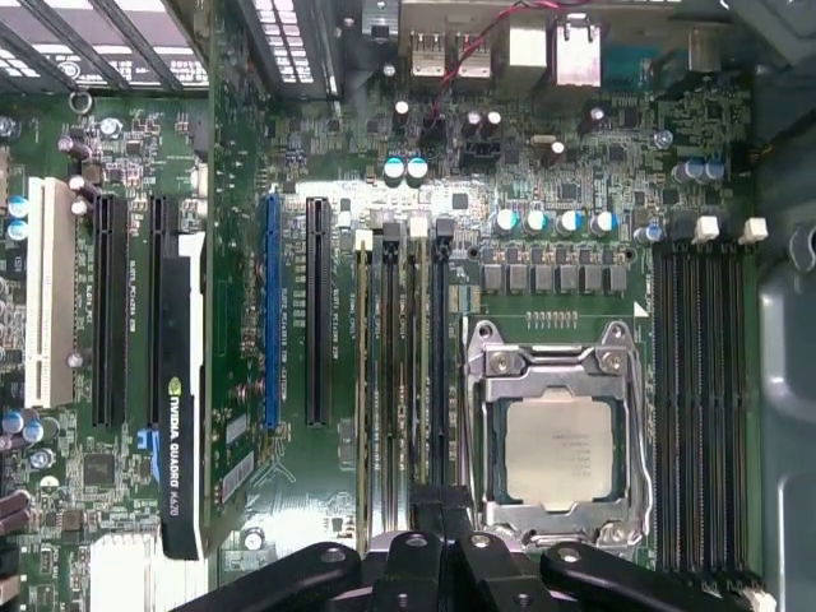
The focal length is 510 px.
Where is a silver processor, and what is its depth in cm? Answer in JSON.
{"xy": [557, 446], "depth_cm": 20.1}
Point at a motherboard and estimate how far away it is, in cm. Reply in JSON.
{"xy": [338, 499], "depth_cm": 20.3}
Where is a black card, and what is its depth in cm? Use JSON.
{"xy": [180, 422], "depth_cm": 13.3}
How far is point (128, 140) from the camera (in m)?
0.20
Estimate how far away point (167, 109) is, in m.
0.20
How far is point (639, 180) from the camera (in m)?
0.21
